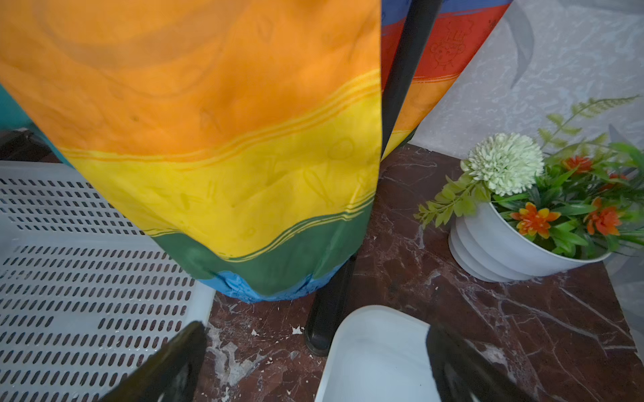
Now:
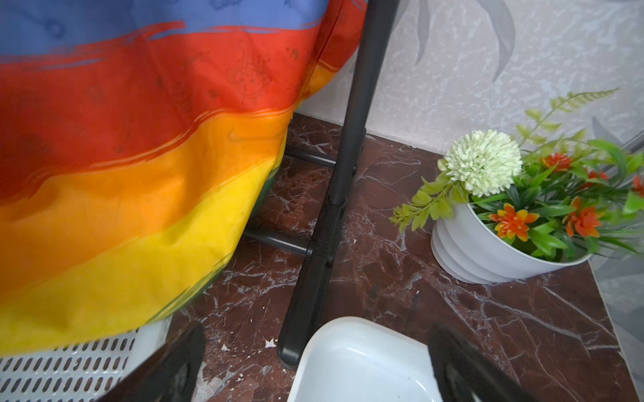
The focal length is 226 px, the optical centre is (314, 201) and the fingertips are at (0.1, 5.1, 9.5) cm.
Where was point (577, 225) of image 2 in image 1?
[598, 224]
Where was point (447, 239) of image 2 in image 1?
[467, 236]
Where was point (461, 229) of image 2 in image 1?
[482, 226]
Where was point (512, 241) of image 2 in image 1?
[533, 238]
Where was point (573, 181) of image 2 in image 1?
[593, 183]
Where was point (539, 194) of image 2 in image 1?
[560, 195]
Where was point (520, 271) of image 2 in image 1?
[540, 267]
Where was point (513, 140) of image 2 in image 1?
[535, 142]
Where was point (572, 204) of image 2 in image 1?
[593, 203]
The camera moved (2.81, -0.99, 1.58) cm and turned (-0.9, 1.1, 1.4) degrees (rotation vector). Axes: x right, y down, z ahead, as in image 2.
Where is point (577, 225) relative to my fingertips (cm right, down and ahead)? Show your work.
Match in image 1: (598, 224)
Lens distortion: small
Without the rotation = (598, 224) rotated by (0.9, -1.1, -1.4) degrees = (587, 213)
Shift in y = 213 - 225 = -12 px
Pixels from centre = 213 - 201 = 12 px
Depth = (focal length * move down - pixels from centre * move ahead) / shift = (226 * (-0.99) - 12 * 1.58) / (-12) = (-223.74 - 18.96) / (-12) = -242.7 / (-12) = 20.2 cm
Right of the camera = (x - centre x) * depth / focal length = (577 - 314) * 20.2 / 226 = 23.5 cm
Down from the camera = (y - centre y) * depth / focal length = (225 - 201) * 20.2 / 226 = 2.1 cm
Offset = (right, down, depth) - fingertips = (23.5, 2.1, 20.2) - (0.1, 5.1, 9.5) = (23.4, -3.0, 10.7) cm
Between the fingers? no
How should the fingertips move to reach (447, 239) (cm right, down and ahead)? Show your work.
Match in image 1: (467, 236)
Lens distortion: small
Without the rotation = (467, 236) rotated by (0.9, -1.1, -1.4) degrees = (461, 228)
Shift in x = 461 - 447 = 14 px
Pixels from centre = 461 - 314 = 147 px
Depth = (focal length * move right - pixels from centre * move ahead) / shift = (226 * 2.81 - 147 * 1.58) / 14 = (635.06 - 232.26) / 14 = 402.8 / 14 = 28.8 cm
Right of the camera ~ 17.0 cm
Down from the camera ~ 4.4 cm
Offset = (right, down, depth) - fingertips = (17.0, 4.4, 28.8) - (0.1, 5.1, 9.5) = (16.9, -0.7, 19.3) cm
Between the fingers? no
